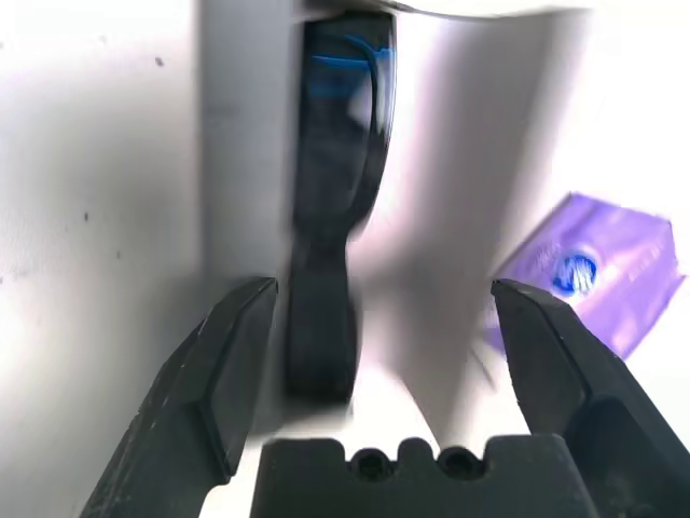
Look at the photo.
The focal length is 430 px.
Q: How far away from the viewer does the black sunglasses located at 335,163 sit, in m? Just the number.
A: 0.130
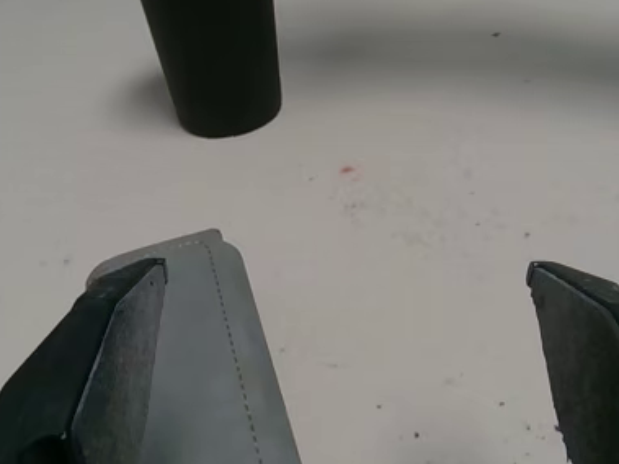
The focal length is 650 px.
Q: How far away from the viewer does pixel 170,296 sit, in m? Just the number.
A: 0.212
